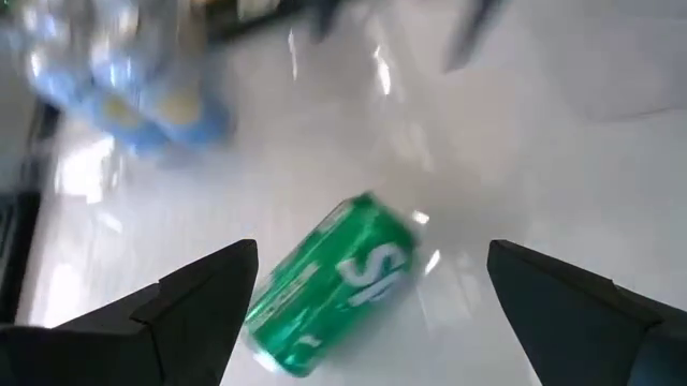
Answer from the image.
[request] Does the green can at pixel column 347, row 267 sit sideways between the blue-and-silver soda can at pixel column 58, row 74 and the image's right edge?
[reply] yes
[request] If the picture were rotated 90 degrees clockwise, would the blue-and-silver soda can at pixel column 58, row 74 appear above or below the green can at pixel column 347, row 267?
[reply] above
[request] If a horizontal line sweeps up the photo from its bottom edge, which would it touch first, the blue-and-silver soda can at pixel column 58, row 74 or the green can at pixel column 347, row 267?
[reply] the green can
